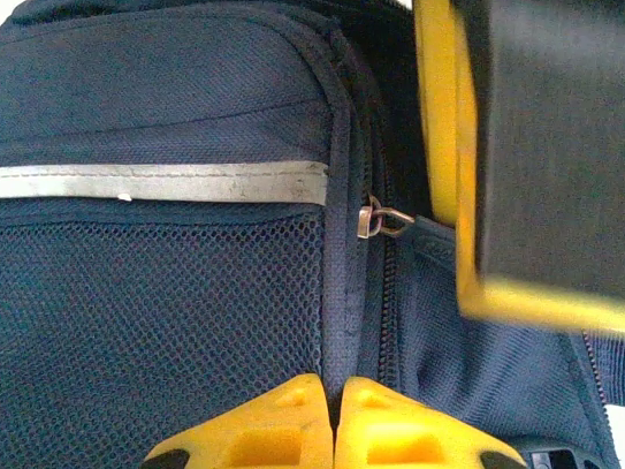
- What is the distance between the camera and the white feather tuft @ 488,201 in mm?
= not found
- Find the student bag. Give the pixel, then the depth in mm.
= 129,87, 136 mm
